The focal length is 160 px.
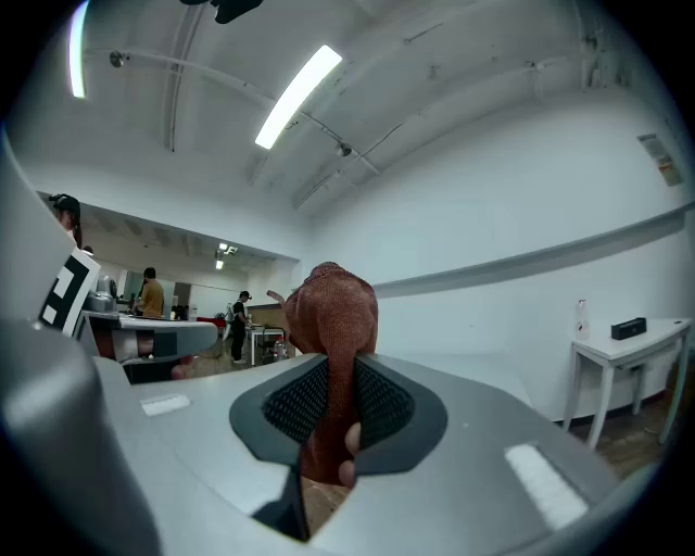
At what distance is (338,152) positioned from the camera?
151.3 cm

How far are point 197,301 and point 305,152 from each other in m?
5.477

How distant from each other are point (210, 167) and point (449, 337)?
370.0 centimetres

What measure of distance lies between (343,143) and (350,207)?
923mm

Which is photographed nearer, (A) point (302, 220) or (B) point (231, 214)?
(B) point (231, 214)

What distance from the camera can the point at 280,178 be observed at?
2316mm

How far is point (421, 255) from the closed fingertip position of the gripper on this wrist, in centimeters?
151.3

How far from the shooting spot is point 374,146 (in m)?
1.560

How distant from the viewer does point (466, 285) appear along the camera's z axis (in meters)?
1.225

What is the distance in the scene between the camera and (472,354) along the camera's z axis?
1.064 m

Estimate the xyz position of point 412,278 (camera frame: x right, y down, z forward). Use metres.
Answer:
(0.611, 0.048, 1.476)

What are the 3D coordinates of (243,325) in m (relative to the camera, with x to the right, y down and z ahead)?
(-2.042, 1.028, 2.852)

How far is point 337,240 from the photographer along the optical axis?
2368 millimetres

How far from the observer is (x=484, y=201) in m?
1.067

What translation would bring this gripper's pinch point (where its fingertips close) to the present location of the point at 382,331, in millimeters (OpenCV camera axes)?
(402, 593, 1623)

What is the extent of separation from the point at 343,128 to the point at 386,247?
149.8cm

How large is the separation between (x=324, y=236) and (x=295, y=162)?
120.6cm

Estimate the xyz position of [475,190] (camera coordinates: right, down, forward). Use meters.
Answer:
(1.124, -0.728, 1.131)

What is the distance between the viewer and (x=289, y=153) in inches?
73.96

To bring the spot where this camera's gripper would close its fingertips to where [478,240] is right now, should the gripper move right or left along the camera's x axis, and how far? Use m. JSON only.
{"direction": "right", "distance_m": 1.055}

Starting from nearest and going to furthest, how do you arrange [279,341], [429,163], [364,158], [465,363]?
[465,363], [429,163], [364,158], [279,341]

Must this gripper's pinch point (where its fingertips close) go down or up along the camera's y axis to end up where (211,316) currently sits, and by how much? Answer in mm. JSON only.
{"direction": "down", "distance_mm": 1371}

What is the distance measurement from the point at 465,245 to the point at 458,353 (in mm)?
904

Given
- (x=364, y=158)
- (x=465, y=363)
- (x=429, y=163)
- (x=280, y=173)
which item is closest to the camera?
(x=465, y=363)

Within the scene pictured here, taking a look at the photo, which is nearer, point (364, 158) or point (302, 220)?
point (364, 158)

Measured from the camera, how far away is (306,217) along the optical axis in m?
2.953

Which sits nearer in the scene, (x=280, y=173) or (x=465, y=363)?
(x=465, y=363)
